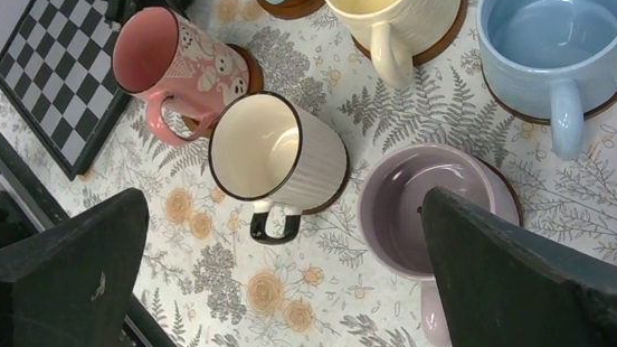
**lateral offset of the coaster at (304, 2) from the gripper fingers, in inches?**
right by 0.7in

**side-to-side offset of the pink cup at (182, 69) from fingertips
I need it in inches.**
left by 3.7in

**How much reach is still needed along the approach axis to get level with the coaster at (304, 2), in inches?**
around 13.9in

**5in forward along the gripper axis — would that still leave it short of the pink cup at (182, 69)? (yes/no)**
yes

